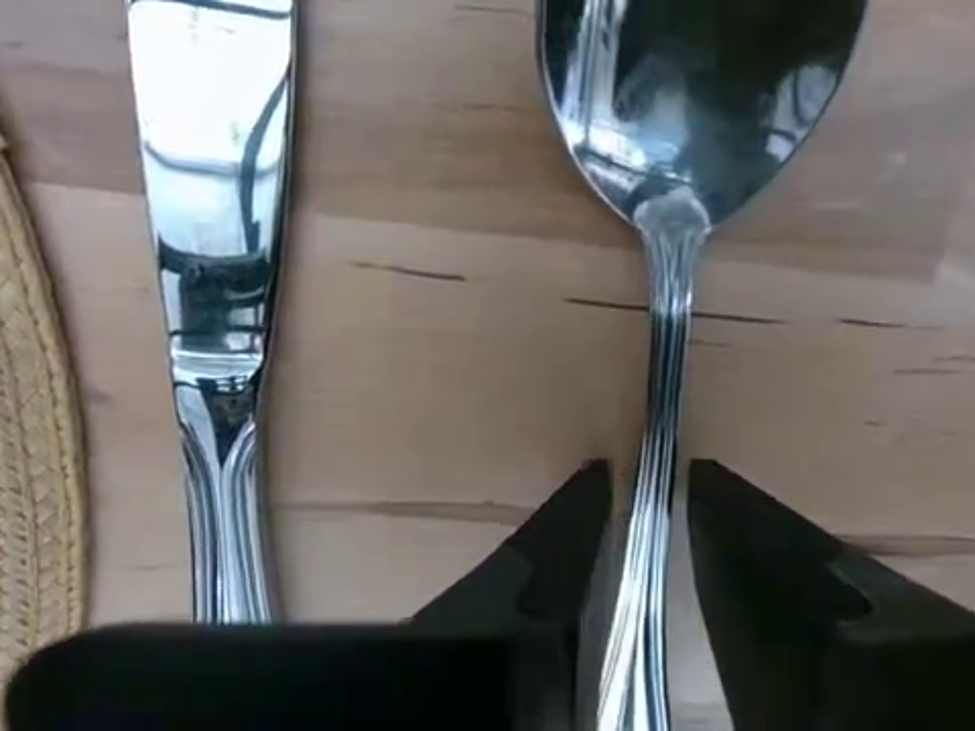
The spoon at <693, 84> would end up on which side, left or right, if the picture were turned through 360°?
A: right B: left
A
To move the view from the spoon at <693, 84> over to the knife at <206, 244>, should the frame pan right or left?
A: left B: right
A
